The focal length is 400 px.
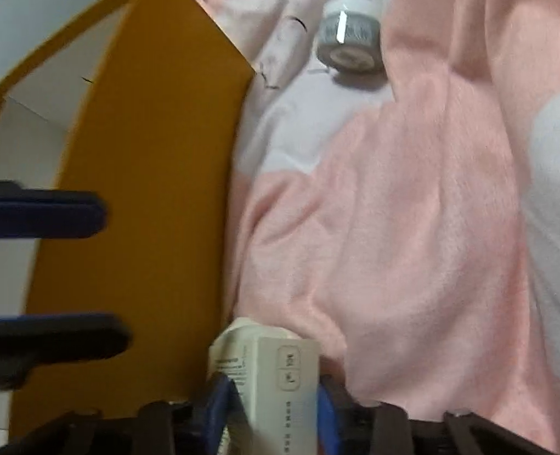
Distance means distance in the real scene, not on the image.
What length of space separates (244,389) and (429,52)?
16.3 centimetres

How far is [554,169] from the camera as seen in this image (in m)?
0.091

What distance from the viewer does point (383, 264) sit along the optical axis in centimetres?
14.3

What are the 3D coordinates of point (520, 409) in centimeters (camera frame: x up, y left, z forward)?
(-5.7, -8.0, 10.9)

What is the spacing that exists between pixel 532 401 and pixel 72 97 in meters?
0.374

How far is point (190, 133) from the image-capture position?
21.4cm

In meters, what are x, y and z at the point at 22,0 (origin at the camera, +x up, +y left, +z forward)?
(1.031, 1.080, 1.316)

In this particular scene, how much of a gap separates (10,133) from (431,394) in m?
0.375

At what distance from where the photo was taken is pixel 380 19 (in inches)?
7.83

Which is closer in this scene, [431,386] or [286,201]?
[431,386]

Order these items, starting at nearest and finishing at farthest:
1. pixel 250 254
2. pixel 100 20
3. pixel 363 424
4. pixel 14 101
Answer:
1. pixel 363 424
2. pixel 250 254
3. pixel 100 20
4. pixel 14 101

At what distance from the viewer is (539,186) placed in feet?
0.326

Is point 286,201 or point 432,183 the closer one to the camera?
point 432,183

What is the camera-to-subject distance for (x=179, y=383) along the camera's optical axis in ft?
0.594

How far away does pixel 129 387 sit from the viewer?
0.157 metres

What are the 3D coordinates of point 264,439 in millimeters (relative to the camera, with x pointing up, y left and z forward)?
(-62, 5, 110)

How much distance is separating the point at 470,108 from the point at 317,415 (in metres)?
0.130

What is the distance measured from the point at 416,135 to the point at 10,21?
181.3cm

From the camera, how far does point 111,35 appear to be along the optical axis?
25.1cm

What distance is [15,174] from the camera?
0.312 m

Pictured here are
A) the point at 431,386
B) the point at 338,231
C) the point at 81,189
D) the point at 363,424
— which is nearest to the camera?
the point at 363,424

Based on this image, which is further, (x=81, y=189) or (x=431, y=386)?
(x=81, y=189)

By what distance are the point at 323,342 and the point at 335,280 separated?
0.023 m
